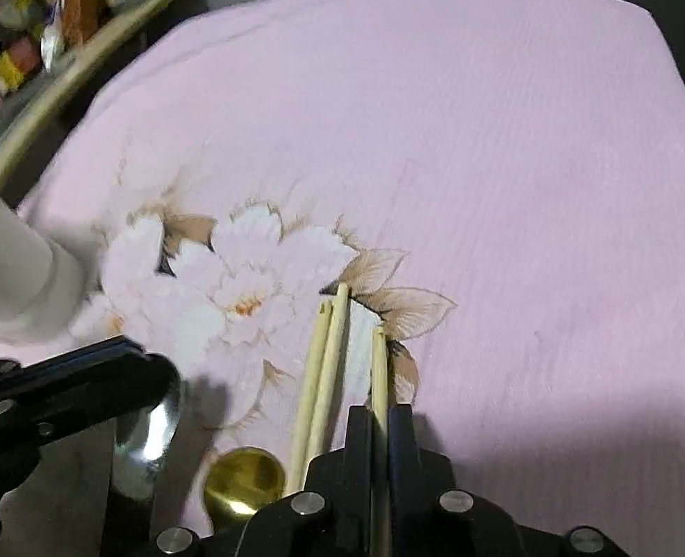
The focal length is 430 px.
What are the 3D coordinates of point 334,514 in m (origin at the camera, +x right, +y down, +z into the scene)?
(-0.002, 0.047, 0.076)

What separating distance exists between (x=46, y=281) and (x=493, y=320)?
214 millimetres

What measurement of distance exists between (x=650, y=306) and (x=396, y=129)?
0.133m

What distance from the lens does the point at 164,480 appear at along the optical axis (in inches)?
5.07

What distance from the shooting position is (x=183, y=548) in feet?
0.203

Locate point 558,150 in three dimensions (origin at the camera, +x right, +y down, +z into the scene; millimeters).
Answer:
(92, -57, 162)

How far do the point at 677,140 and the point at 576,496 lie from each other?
168 mm

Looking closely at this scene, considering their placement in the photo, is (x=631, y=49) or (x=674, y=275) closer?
(x=674, y=275)

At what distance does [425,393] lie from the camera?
0.127 m

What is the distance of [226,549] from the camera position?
6.7cm

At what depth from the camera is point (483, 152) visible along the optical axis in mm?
171

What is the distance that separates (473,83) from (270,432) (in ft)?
0.611

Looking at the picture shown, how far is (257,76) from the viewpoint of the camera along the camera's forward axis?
25.0cm

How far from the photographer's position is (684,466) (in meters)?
0.089

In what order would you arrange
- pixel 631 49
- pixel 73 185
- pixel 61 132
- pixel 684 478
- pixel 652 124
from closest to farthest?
pixel 684 478 → pixel 652 124 → pixel 631 49 → pixel 73 185 → pixel 61 132

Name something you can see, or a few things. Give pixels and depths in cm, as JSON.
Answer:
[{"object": "steel spoon", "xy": [153, 432], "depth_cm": 13.3}, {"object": "gold spoon bowl", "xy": [244, 480], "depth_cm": 12.1}]

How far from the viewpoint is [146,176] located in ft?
0.755

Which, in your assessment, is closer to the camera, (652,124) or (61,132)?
(652,124)
